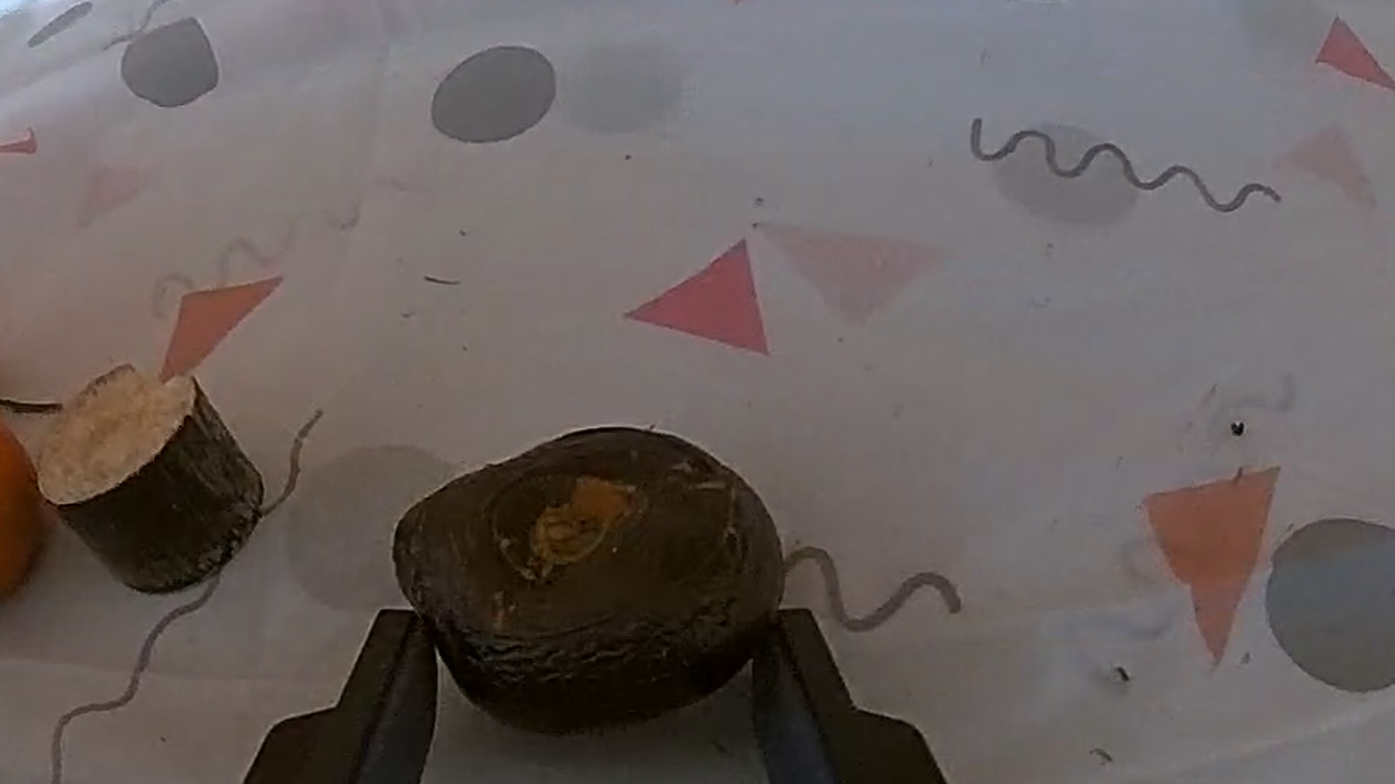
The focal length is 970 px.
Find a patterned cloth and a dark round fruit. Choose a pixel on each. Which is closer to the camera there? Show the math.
Patterned cloth: at (1255, 268), depth ~ 15.0 cm
Dark round fruit: at (591, 581), depth ~ 11.1 cm
Comparison: 11.1 < 15.0
Closer: dark round fruit
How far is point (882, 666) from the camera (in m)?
0.12
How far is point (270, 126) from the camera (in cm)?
23.3
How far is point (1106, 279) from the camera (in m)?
0.16
